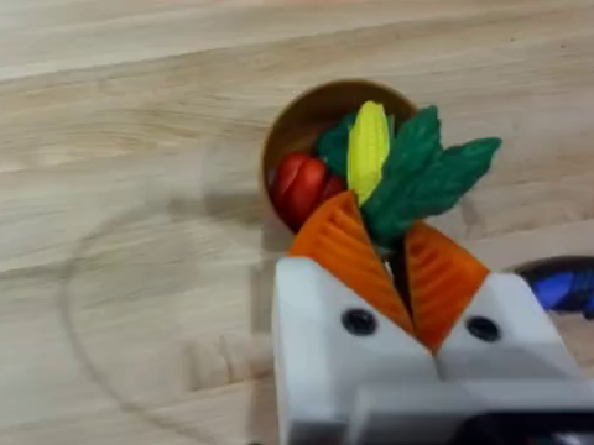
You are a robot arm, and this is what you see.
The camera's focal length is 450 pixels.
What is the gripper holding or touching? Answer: Apparently the yellow and green toy corn
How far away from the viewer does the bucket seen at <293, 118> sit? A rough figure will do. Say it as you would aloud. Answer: forty-five centimetres
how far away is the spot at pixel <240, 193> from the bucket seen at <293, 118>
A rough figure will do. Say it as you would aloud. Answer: nine centimetres
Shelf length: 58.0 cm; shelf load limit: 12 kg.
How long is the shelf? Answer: The shelf is 58.0 cm long.
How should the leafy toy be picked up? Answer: Gently, without bending the leaves
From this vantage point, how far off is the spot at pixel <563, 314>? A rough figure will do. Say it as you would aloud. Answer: forty-six centimetres
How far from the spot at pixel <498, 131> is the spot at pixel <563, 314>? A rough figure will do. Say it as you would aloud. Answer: twenty centimetres
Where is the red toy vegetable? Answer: In the round brown bowl
